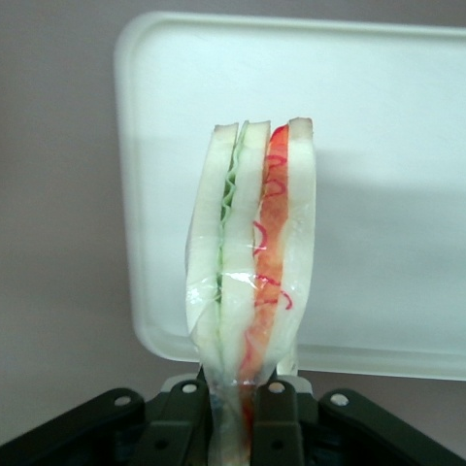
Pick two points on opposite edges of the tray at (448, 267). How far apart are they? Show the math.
Real span ≈ 27.2 cm
Edges: (339, 371), (358, 23)
Span in pixels = √((358 - 339)² + (371 - 23)²) = 349 px
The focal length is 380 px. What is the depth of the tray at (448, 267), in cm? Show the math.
Distance from the camera = focal length · real span / span in pixels = 380 · 27.2 / 349 = 29.6 cm
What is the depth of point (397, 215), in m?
0.285
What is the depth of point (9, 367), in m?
0.352
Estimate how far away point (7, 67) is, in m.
0.267
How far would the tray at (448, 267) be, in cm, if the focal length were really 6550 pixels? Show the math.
Distance from the camera = focal length · real span / span in pixels = 6550 · 27.2 / 349 = 510.5 cm
